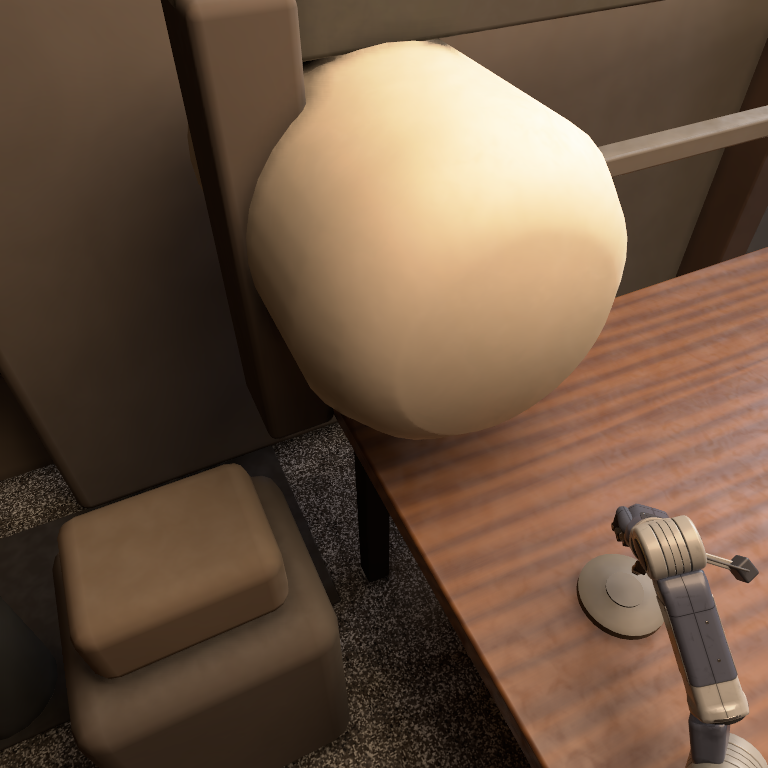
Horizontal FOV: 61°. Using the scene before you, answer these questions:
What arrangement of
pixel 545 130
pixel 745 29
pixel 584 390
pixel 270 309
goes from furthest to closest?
pixel 745 29, pixel 584 390, pixel 270 309, pixel 545 130

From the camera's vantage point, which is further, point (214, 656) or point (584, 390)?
point (584, 390)

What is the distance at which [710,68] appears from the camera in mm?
2011

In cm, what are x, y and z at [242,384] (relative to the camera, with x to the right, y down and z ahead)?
(-44.3, 0.2, 202.6)

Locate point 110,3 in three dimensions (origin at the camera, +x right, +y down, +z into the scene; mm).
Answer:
(-523, -728, 1237)

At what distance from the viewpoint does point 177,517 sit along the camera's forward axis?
1.164 meters

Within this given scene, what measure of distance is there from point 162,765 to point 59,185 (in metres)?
1.208

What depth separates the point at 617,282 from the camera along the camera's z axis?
3.140 feet

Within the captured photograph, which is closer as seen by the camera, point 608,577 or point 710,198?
point 608,577

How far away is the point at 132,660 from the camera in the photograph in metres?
1.095

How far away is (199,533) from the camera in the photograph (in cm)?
114.1

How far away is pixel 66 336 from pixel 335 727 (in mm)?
1172

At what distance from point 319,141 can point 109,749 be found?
3.451 feet

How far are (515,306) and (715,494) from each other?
64.4 cm

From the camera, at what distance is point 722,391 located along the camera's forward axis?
1405 mm

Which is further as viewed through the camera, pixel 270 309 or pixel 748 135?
pixel 748 135

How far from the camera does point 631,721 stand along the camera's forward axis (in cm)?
94.1

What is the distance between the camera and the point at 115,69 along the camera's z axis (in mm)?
1313

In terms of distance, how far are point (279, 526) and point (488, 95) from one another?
0.924 m

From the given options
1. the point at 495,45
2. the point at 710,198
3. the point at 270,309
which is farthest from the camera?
the point at 710,198

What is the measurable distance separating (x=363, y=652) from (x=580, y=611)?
2.965 ft

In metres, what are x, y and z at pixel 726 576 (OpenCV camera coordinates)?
(0.582, 0.327, 1.100)

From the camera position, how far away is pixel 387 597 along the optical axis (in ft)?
6.243
